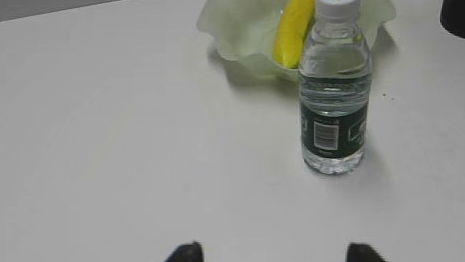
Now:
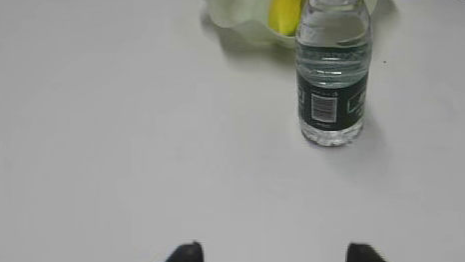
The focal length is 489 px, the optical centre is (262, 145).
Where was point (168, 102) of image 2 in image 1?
[175, 131]
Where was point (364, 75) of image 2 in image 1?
[364, 105]
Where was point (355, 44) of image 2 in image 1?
[355, 75]
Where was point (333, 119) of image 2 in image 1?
[335, 147]
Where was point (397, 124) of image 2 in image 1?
[397, 153]
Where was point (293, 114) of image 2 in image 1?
[296, 144]
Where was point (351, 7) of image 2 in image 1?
[351, 40]
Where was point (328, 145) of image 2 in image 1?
[330, 173]
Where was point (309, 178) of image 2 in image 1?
[312, 205]
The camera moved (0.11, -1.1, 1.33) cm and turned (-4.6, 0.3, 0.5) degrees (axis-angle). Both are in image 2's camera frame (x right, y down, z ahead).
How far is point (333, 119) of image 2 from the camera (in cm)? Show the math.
Same point in image 1: (335, 147)
Lens distortion: small
With the camera's turn undone = (335, 147) rotated by (4.6, -0.3, -0.5) degrees = (332, 107)
Shift in y = 107 − 119 = -12 px
Pixels from centre = 107 − 145 = -38 px
Depth = (focal length × move down − pixels from centre × move ahead) ÷ shift = (489 × (-1.1) − (-38) × 1.33) ÷ (-12) = (-537.9 − (-50.54)) ÷ (-12) = -487.36 ÷ (-12) = 40.6 cm
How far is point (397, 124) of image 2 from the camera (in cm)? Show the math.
Same point in image 1: (397, 153)
Lens distortion: small
With the camera's turn undone = (397, 153) rotated by (4.6, -0.3, -0.5) degrees = (394, 113)
Shift in y = 113 − 124 = -11 px
Pixels from centre = 113 − 145 = -32 px
Depth = (focal length × move down − pixels from centre × move ahead) ÷ shift = (489 × (-1.1) − (-32) × 1.33) ÷ (-11) = (-537.9 − (-42.56)) ÷ (-11) = -495.34 ÷ (-11) = 45.0 cm
